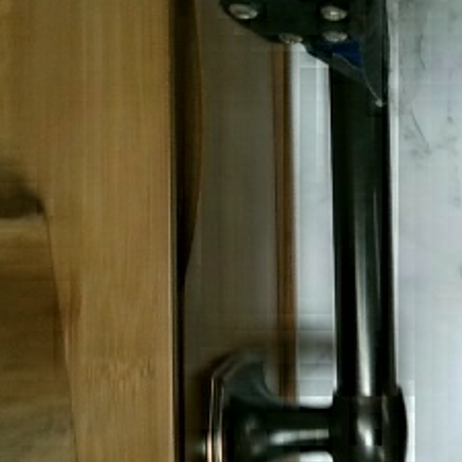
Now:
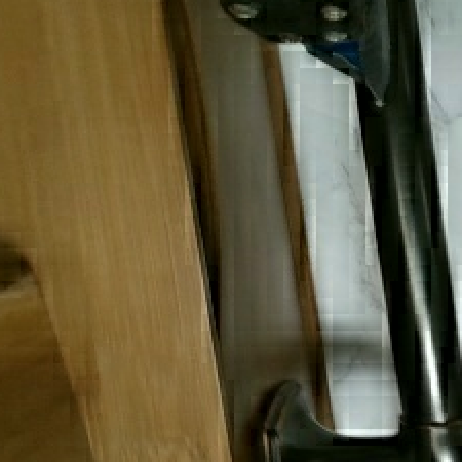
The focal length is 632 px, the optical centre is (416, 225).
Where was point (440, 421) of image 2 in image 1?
[366, 394]
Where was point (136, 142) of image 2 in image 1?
[136, 121]
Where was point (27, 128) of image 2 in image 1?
[57, 102]
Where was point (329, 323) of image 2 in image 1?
[306, 323]
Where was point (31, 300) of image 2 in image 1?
[38, 231]
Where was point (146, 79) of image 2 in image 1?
[150, 73]
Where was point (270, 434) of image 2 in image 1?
[217, 381]
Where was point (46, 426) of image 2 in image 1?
[31, 328]
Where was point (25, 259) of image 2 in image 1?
[41, 204]
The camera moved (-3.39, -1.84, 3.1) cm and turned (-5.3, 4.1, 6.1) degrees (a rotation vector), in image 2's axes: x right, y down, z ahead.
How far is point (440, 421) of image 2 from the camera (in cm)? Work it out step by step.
In image 1: (366, 394)
Lens distortion: small
Corrected for the turn = (366, 394) rotated by (5.3, -4.1, -6.1) degrees = (337, 340)
Parallax in x = 337 - 440 = -103 px
Pixels from centre = 337 - 416 = -79 px
Depth = (focal length * move right - pixels from centre * move ahead) / parallax = (632 * (-3.39) - (-79) * 3.1) / (-103) = (-2142.48 - (-244.9)) / (-103) = -1897.58 / (-103) = 18.4 cm
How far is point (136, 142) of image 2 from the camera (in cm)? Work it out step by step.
In image 1: (136, 121)
Lens distortion: small
Corrected for the turn = (136, 121) rotated by (5.3, -4.1, -6.1) degrees = (61, 90)
Parallax in x = 61 - 136 = -75 px
Pixels from centre = 61 - 416 = -355 px
Depth = (focal length * move right - pixels from centre * move ahead) / parallax = (632 * (-3.39) - (-355) * 3.1) / (-75) = (-2142.48 - (-1100.5)) / (-75) = -1041.98 / (-75) = 13.9 cm
